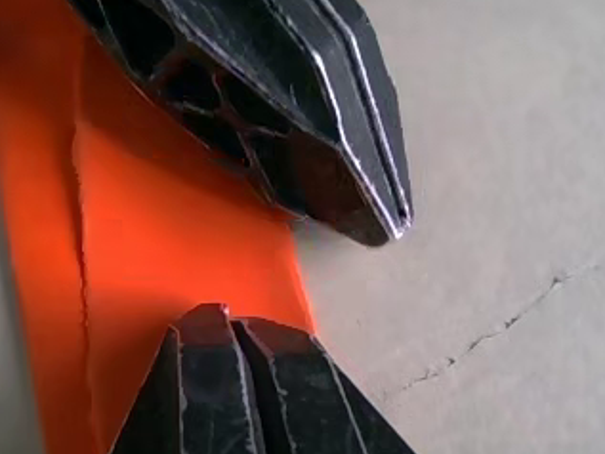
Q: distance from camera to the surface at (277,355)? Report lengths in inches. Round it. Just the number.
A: 3
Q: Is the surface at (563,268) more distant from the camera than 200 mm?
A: no
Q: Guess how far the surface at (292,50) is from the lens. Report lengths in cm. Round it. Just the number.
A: 9
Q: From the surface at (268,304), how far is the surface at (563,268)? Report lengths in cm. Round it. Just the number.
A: 5
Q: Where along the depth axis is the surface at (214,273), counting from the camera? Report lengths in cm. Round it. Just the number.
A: 11
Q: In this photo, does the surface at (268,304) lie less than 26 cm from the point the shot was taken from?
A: yes
